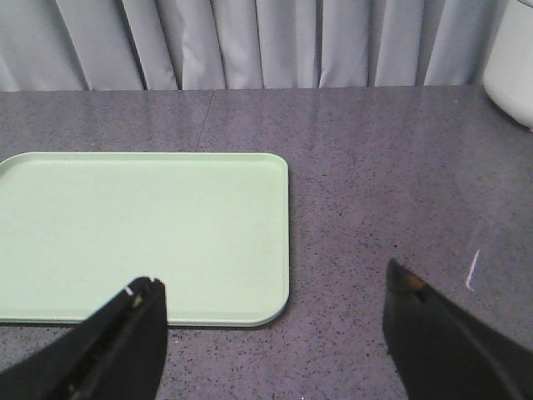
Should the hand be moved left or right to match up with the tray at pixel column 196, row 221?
left
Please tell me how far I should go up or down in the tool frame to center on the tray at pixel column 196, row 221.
down 12.1 centimetres
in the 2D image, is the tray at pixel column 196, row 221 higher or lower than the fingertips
higher
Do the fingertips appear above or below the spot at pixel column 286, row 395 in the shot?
above
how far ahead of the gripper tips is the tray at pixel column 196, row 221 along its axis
31.7 centimetres
